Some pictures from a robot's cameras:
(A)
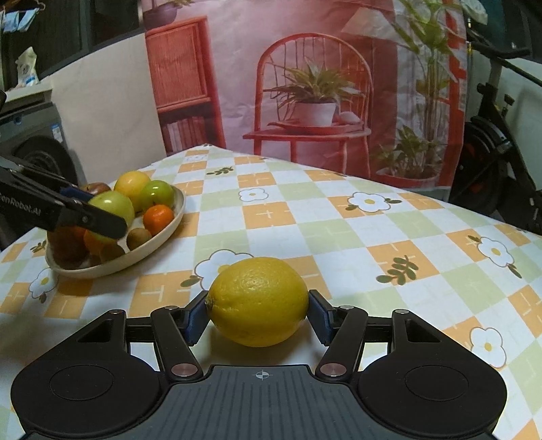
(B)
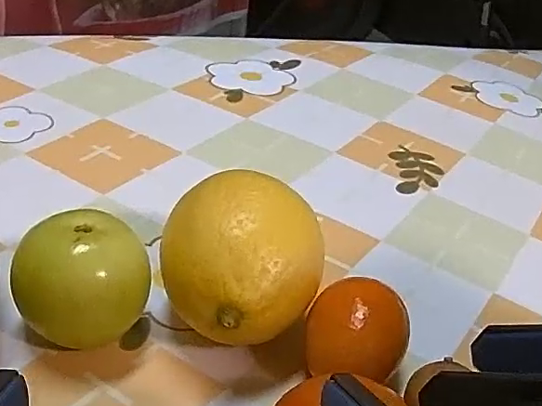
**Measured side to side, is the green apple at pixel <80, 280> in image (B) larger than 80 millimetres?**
Nope.

